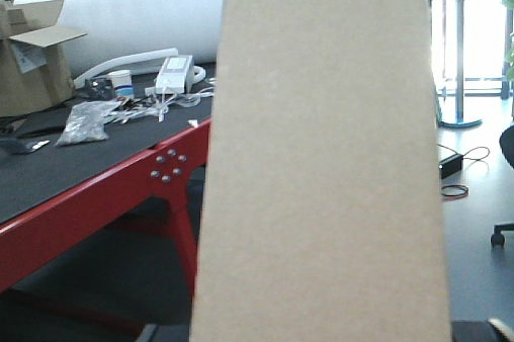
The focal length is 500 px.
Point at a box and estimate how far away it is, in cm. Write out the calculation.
Pixel: (322, 195)
Edges: (200, 235), (443, 235)
Size in pixels = 443 - 200 = 243 px
True size ≈ 4.4 cm
Distance = focal length · true size / size in pixels = 500 · 4.4 / 243 = 9.1 cm
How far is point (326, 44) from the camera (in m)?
0.102
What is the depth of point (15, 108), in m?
1.603
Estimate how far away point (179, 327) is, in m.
0.099
